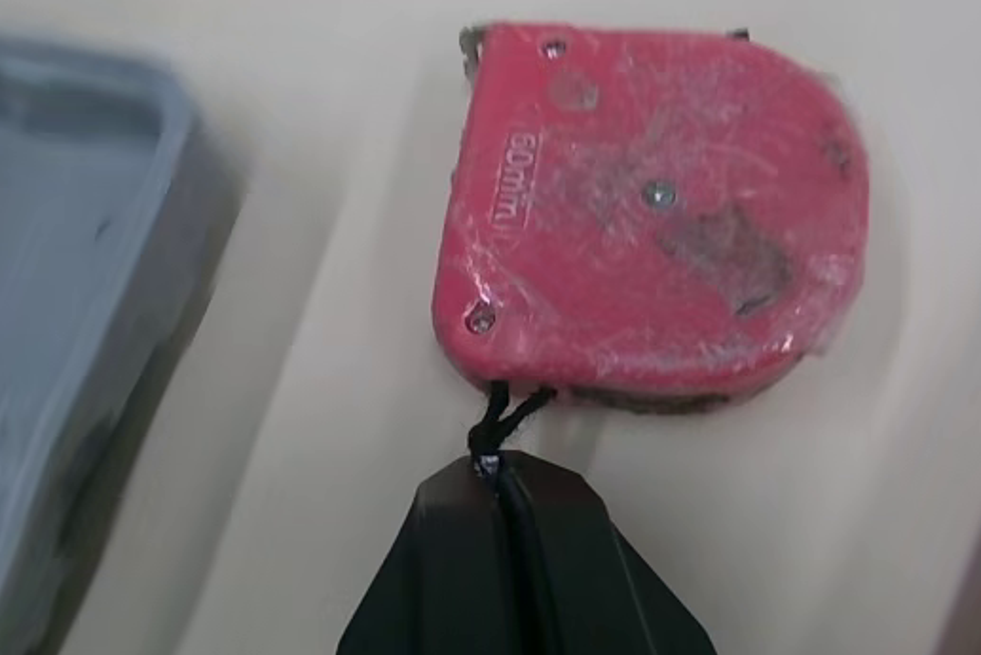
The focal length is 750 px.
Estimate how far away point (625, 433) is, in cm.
10.6
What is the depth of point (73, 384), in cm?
10.5
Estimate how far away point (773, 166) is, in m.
0.099
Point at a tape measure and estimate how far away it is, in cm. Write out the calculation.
Position in the image: (651, 219)
Endpoints: (448, 203), (868, 231)
Size in pixels = sqrt((868 - 448)^2 + (231 - 203)^2) = 421 px
True size: about 5.5 cm
Depth = focal length * true size / size in pixels = 750 * 5.5 / 421 = 9.8 cm
